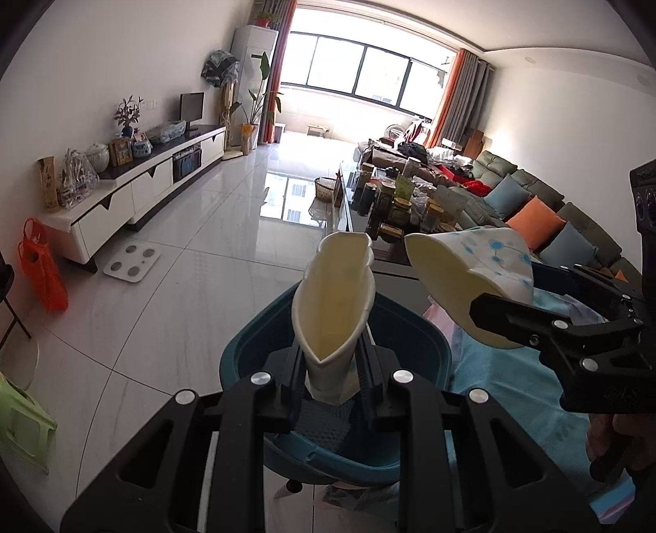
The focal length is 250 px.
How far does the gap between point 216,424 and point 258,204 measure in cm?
194.4

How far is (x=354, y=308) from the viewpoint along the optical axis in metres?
0.10

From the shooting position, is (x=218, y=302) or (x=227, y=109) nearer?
(x=218, y=302)

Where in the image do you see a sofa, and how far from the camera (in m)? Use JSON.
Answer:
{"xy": [533, 197], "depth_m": 1.634}

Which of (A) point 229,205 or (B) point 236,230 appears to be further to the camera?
(A) point 229,205

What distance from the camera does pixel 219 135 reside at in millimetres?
2213

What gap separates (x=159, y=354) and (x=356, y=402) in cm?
82.9

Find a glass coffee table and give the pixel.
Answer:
(358, 220)

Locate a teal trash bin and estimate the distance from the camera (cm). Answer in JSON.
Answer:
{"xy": [246, 349], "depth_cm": 20.5}

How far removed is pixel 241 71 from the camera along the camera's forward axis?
2.23 meters

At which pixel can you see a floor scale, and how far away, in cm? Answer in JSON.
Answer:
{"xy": [131, 263], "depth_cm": 105.3}

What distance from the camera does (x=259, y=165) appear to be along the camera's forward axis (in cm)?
259.6

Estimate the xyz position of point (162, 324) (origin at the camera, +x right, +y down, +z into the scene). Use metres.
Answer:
(-0.700, 0.249, 0.859)

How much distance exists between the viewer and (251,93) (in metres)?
2.47

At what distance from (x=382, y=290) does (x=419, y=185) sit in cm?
86.2

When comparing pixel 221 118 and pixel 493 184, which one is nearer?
pixel 493 184

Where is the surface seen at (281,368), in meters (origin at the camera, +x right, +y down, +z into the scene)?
(-0.018, 0.037, 0.084)

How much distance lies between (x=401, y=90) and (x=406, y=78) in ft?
1.03

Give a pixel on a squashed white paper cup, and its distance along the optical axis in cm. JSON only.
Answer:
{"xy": [334, 304], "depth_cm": 10.7}

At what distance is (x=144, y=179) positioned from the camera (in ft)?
3.94

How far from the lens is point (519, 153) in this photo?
216.8 cm

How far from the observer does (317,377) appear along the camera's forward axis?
93 mm
